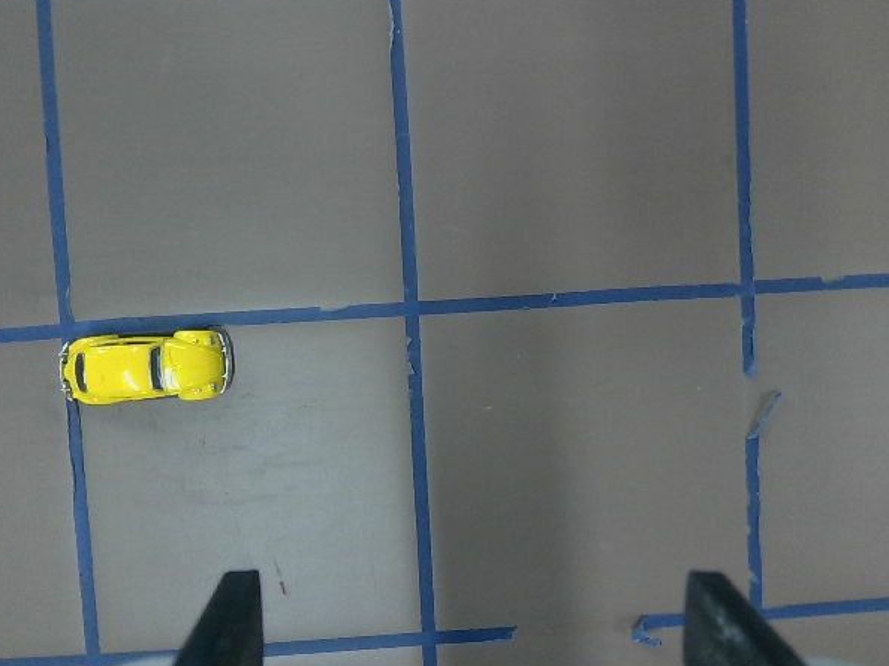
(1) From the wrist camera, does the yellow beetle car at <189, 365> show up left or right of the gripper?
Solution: left
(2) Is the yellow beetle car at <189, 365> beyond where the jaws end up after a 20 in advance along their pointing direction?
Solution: no
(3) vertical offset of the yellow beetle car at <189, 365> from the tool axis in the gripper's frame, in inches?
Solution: up 0.2
